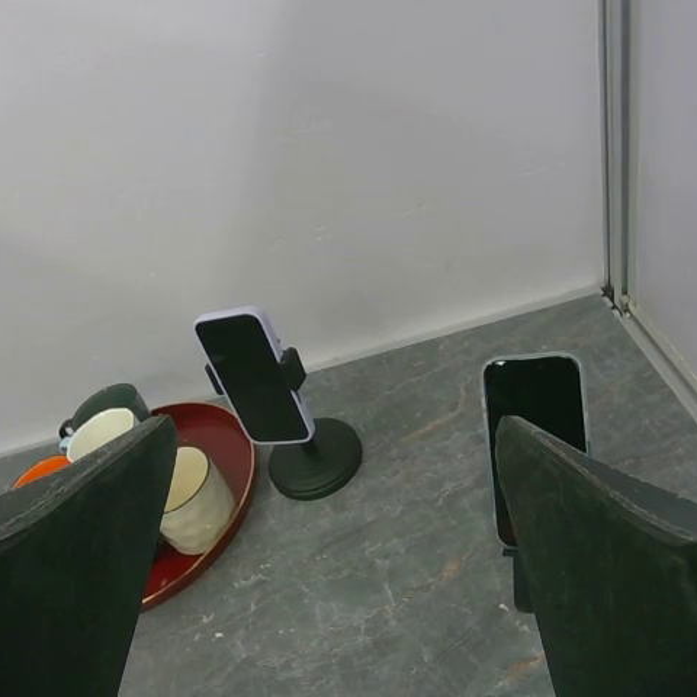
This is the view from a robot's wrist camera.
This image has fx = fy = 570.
Left or right of the claw is the phone at <238, 341>?
left
How much reach is still needed along the approach axis to get level with the phone at <238, 341> (centimeters)?
25.5
